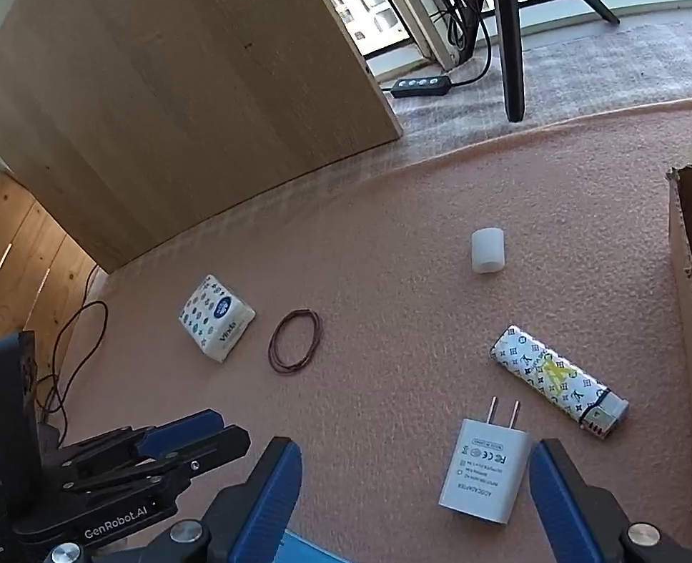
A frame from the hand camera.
1. What's the z-distance of the spot at [508, 51] from the camera? Give it in centimetres.
31.3 cm
2. Is the spot at [510, 204] out past 50 cm from the camera? Yes or no?
No
3. For this image, determine the depth of the spot at [495, 350]. Give it in centimetres.
23.5 cm
4. How far does the spot at [90, 293] sit from the spot at [532, 74]? Give it in centimetres.
76.3 cm
5. distance camera the spot at [532, 74]
Give it in centimetres.
36.7 cm
